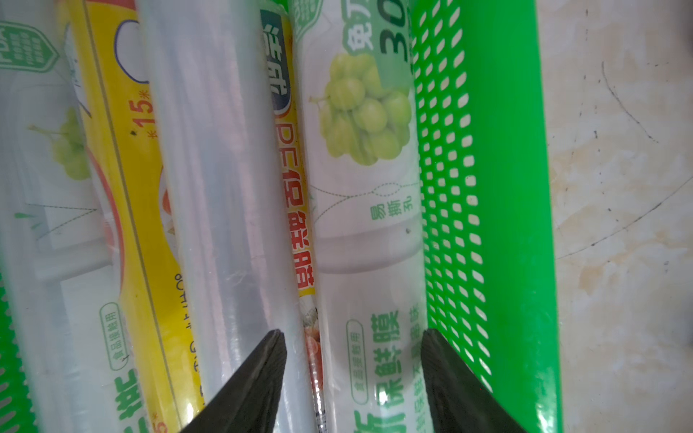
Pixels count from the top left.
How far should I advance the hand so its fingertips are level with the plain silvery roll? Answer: 3.4 centimeters
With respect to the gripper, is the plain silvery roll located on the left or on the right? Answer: left
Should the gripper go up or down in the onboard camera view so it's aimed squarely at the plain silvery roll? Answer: up
